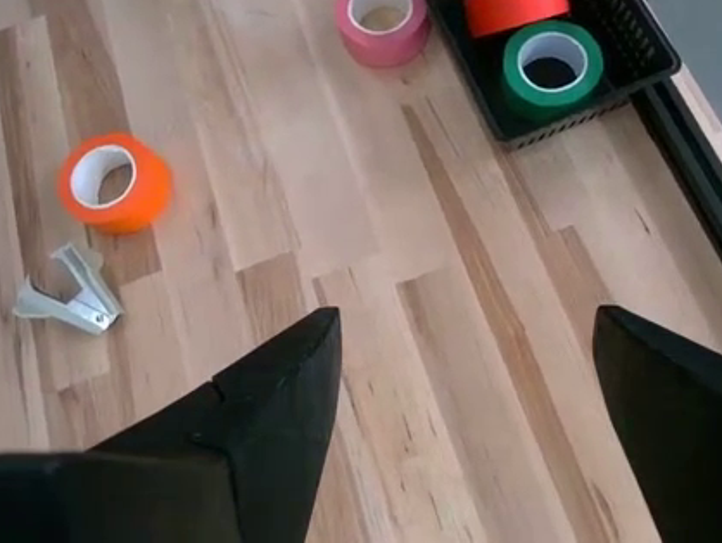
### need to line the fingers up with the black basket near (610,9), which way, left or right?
right

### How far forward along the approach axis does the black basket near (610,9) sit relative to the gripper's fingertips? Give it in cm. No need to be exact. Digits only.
27

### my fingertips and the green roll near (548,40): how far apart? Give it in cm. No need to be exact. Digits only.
29

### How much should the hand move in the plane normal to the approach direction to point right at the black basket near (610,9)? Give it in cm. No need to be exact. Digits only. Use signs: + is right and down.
11, -6

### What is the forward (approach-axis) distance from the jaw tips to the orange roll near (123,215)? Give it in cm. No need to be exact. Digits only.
23

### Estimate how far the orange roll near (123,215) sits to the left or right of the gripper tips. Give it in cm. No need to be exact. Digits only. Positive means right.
-19

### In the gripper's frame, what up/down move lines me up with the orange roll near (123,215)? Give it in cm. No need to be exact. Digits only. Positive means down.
5

